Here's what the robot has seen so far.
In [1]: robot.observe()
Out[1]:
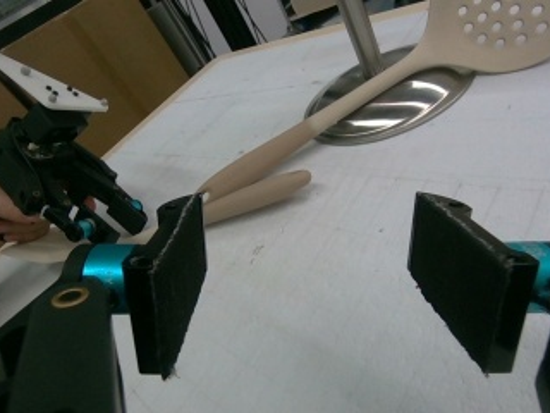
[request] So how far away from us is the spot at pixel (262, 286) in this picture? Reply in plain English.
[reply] I'd say 23 cm.
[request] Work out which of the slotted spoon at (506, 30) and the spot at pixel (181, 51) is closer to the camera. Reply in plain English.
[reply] The nearer one is the slotted spoon at (506, 30).
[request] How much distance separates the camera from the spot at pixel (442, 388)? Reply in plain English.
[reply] That's 14 cm.
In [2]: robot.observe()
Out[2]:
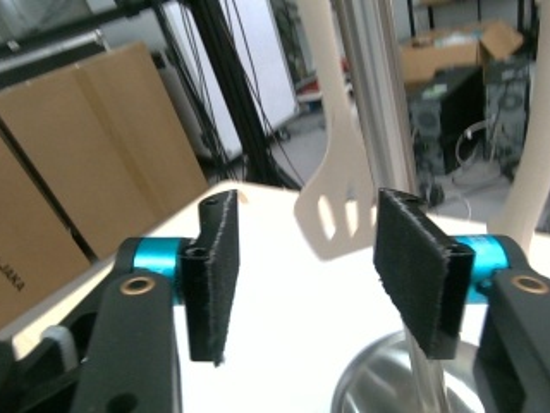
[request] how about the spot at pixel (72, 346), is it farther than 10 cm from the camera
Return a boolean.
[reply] False
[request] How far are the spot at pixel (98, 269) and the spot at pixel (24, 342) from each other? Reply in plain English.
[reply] Straight line: 154 cm.
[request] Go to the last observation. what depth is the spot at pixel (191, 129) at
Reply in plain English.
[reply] 216 cm from the camera.
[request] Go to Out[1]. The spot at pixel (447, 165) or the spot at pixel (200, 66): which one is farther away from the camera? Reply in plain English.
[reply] The spot at pixel (200, 66) is deeper.
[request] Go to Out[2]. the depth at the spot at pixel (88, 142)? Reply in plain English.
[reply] It's 175 cm away.
